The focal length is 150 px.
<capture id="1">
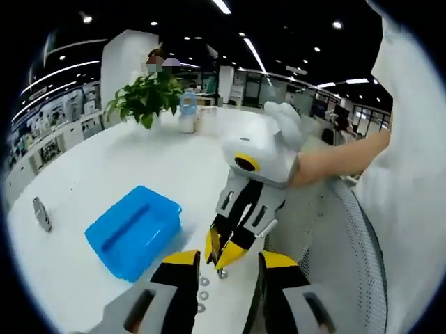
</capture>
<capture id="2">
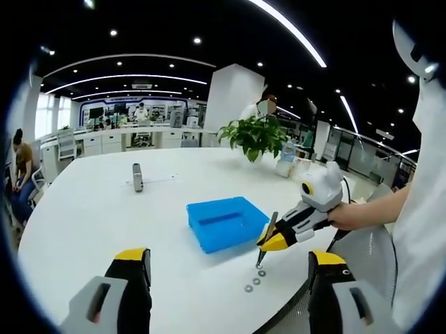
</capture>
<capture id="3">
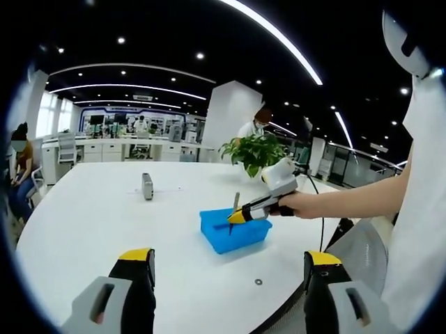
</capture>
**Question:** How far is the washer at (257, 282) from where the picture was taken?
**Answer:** 24.0 centimetres

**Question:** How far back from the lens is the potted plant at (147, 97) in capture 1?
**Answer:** 43.7 centimetres

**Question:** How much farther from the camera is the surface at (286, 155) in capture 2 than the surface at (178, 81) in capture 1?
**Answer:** 23.4 centimetres

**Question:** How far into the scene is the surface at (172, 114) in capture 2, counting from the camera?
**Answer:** 298.3 centimetres

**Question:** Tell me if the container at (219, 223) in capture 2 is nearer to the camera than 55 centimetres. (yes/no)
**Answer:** yes

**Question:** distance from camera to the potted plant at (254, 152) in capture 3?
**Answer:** 78.2 centimetres

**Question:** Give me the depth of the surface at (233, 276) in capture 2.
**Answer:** 22.9 centimetres

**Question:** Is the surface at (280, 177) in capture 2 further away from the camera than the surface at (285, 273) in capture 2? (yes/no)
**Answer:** yes

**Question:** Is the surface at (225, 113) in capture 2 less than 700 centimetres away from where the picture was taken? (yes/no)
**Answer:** yes

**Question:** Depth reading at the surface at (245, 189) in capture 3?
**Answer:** 79.6 centimetres

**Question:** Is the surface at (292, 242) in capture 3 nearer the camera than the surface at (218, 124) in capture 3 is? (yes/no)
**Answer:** yes

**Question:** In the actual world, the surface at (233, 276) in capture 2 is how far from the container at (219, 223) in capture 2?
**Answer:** 15.9 centimetres

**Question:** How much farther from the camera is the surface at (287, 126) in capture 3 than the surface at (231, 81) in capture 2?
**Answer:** 218.5 centimetres

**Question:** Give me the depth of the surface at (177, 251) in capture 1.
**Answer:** 22.1 centimetres

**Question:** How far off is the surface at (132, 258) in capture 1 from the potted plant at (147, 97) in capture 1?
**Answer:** 54.8 centimetres

